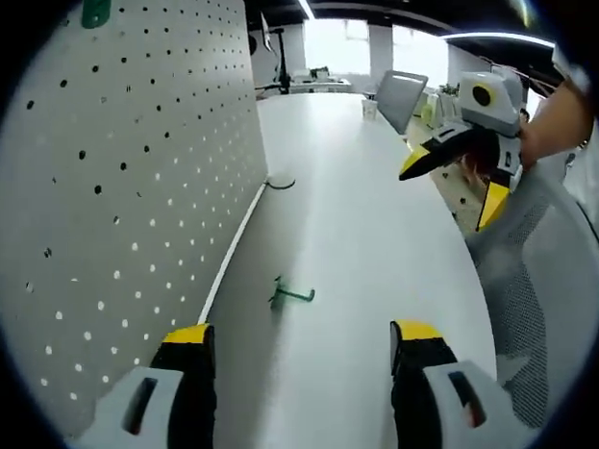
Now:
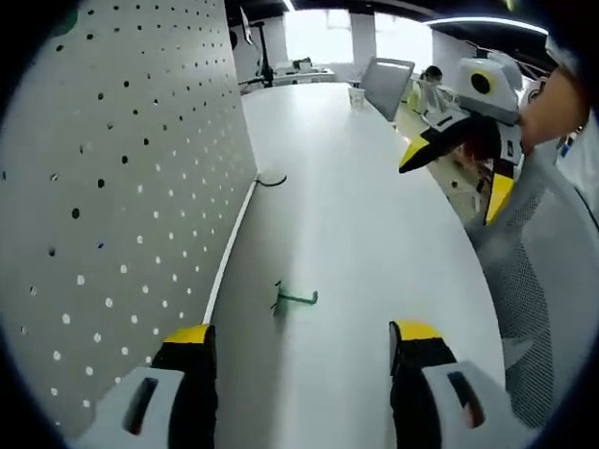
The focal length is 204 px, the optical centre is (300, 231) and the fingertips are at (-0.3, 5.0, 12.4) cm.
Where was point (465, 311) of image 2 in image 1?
[461, 317]
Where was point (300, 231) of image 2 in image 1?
[304, 233]
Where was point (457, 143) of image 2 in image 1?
[458, 154]
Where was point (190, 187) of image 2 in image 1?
[201, 185]
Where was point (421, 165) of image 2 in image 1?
[421, 174]
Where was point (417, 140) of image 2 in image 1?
[419, 150]
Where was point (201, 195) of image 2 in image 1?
[212, 192]
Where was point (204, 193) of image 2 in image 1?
[215, 191]
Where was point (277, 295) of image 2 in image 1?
[275, 290]
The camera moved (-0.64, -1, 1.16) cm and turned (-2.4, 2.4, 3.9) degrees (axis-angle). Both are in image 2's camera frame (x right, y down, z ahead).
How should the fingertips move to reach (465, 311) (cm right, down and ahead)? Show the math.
Match in image 1: (461, 317)
Lens distortion: too large to triangulate
Estimated depth ≈ 16.7 cm
Right of the camera ≈ 19.5 cm
Down from the camera ≈ 9.4 cm
Offset = (right, down, depth) - fingertips = (19.5, 9.4, 16.7) - (-0.3, 5.0, 12.4) = (19.8, 4.4, 4.3) cm
Would closing now pinch that exact spot? no
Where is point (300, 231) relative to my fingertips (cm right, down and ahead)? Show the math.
Match in image 1: (304, 233)
Lens distortion: small
Without the rotation = (304, 233) rotated by (2.4, -2.4, -3.9) degrees = (295, 224)
Shift in y = 224 - 231 = -7 px, too small to triangulate
Estimated depth ≈ 27.8 cm
Right of the camera = (x - centre x) * depth / focal length = (300 - 300) * 27.8 / 204 = 0.0 cm
Down from the camera = (y - centre y) * depth / focal length = (231 - 231) * 27.8 / 204 = 0.0 cm
Offset = (right, down, depth) - fingertips = (0.0, 0.0, 27.8) - (-0.3, 5.0, 12.4) = (0.3, -5.0, 15.4) cm
Would closing now pinch that exact spot? no
